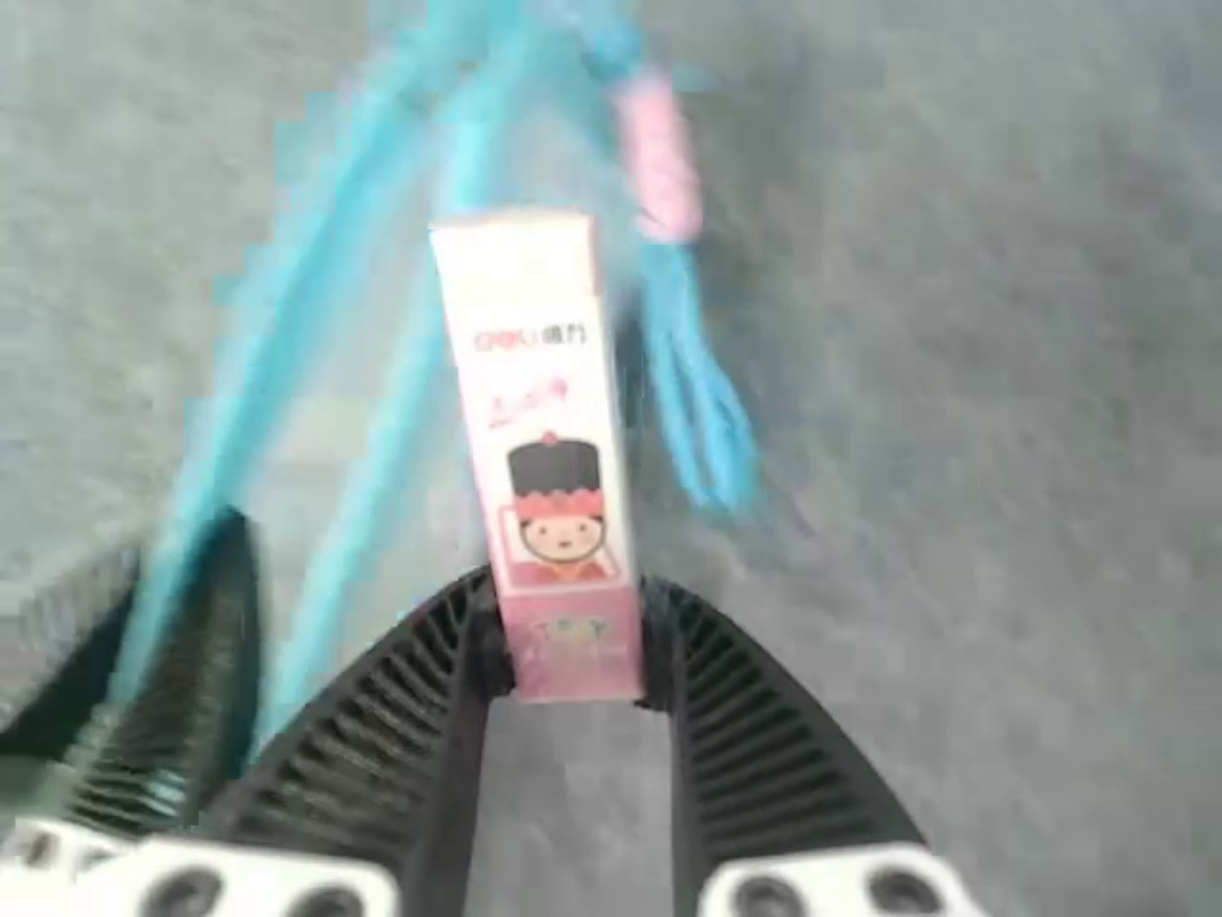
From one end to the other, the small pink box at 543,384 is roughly 7 centimeters.
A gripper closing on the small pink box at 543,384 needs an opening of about 2 centimeters.
